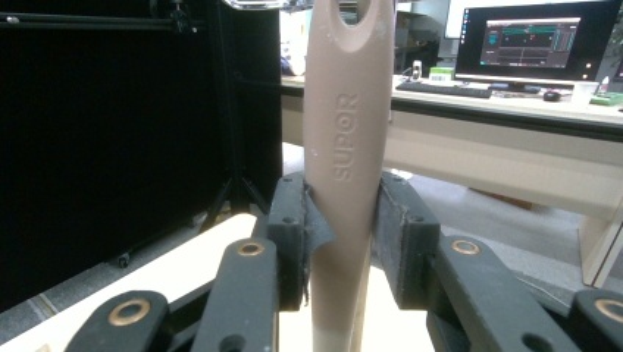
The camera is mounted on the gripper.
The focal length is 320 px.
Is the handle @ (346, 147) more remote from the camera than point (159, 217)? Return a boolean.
False
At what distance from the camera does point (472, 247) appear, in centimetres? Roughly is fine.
Looks like 7 cm.
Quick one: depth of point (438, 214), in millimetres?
About 1891 mm.
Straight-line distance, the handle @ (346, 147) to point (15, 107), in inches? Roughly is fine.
The distance is about 50 in.
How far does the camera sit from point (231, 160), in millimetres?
Depth: 1588 mm.
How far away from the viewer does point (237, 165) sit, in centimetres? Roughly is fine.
It's roughly 160 cm from the lens.
